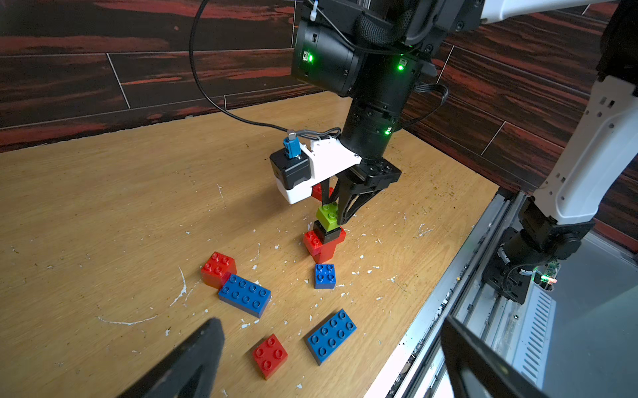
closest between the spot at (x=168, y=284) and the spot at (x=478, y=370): The spot at (x=478, y=370).
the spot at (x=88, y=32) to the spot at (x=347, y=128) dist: 52.9 cm.
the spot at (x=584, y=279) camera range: 46.5 cm.
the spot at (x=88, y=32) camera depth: 40.7 cm.
